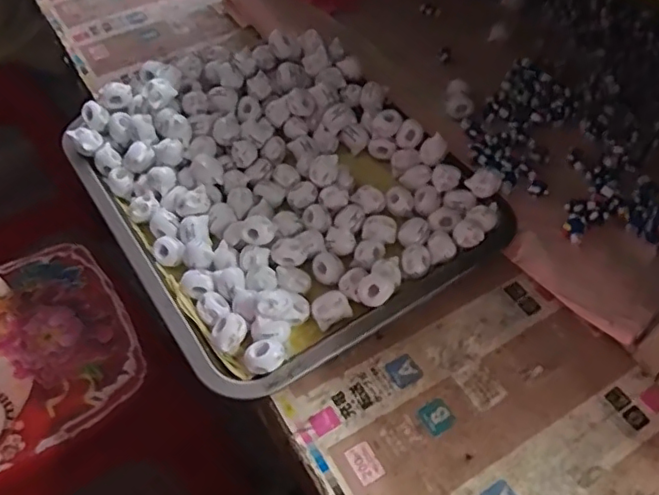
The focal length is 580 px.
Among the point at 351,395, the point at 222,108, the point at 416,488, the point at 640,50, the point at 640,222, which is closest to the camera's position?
the point at 416,488

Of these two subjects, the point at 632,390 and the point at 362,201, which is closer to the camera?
the point at 632,390

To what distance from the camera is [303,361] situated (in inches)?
14.45

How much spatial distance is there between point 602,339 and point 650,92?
0.27 metres

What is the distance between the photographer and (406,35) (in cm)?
61.7

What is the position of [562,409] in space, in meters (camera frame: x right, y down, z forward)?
(0.148, 0.103, 0.372)

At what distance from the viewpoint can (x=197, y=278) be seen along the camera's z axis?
1.339 ft

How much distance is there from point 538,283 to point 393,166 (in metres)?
0.15

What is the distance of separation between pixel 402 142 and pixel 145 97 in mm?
217

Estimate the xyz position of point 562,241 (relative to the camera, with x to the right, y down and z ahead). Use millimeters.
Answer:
(172, -4, 433)

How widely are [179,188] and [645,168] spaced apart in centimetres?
37.8

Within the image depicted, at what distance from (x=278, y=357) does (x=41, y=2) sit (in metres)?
0.65

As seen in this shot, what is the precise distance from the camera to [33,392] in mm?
689

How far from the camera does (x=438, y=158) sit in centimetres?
46.8

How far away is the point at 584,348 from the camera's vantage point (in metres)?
0.40

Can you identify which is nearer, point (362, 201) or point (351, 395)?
point (351, 395)

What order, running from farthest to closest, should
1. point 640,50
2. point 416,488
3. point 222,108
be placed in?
point 640,50 → point 222,108 → point 416,488

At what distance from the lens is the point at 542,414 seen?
37.0 centimetres

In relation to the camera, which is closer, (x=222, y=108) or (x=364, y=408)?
(x=364, y=408)

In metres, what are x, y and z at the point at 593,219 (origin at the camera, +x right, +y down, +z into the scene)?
(0.197, -0.021, 0.439)

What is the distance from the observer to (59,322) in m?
0.74

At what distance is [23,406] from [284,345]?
459 mm

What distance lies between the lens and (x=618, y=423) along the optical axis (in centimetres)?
36.7
